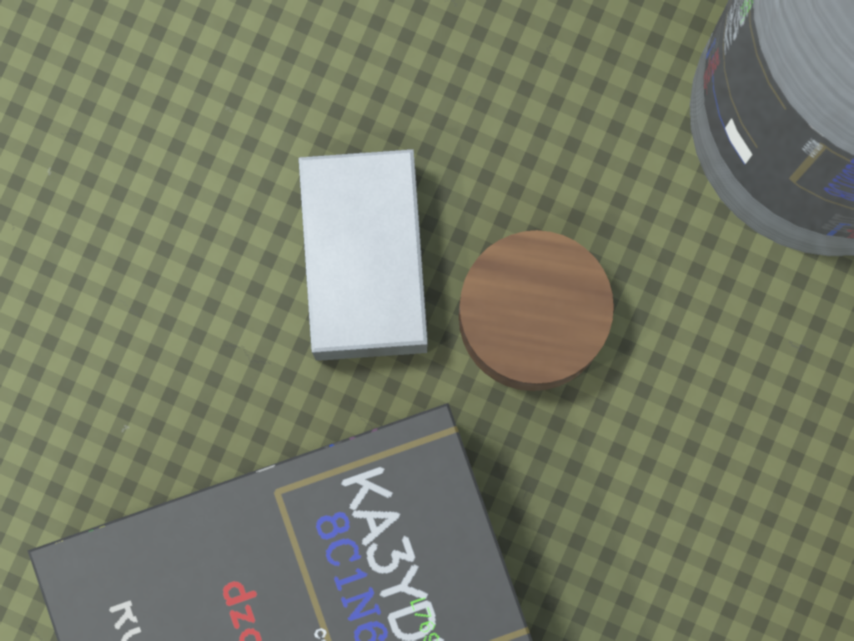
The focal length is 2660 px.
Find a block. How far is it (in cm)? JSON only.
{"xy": [363, 254], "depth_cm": 77.0}
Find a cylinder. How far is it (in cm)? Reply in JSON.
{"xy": [535, 310], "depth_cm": 76.9}
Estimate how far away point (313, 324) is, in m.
0.768
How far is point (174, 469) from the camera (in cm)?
79.4
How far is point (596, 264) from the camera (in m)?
0.771
